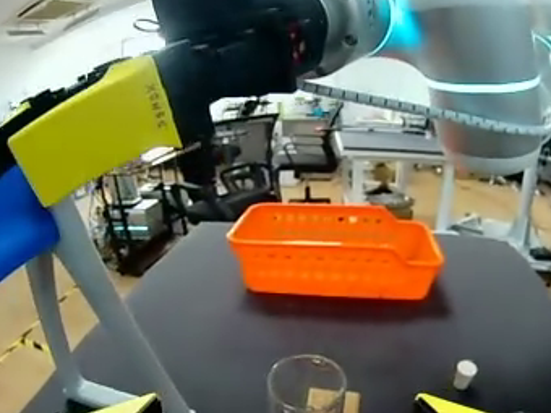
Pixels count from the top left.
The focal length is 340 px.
<question>How far is it from the point at <55, 237> over to the orange basket at <331, 250> (metres)? Leave out the unit.</question>
<answer>0.318</answer>
<question>Can you tell how far the point at <239, 400> is from the camera (metres)? Leave out the unit.</question>
<answer>0.302</answer>
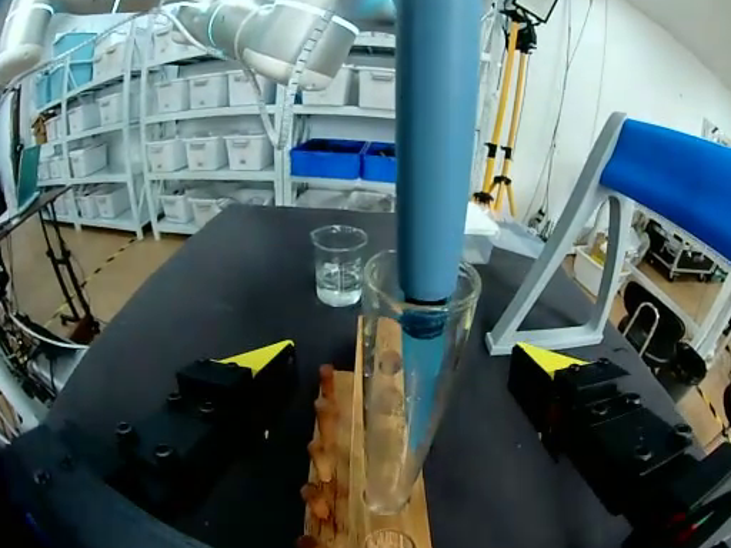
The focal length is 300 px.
<question>How far is it from the point at <340, 136> over to the point at <516, 29> (metres)? Leave out the unit.</question>
<answer>1.436</answer>
<question>Can you tell how far the point at <259, 291> is from the camera (metres)? Leave out the unit.</question>
<answer>0.386</answer>
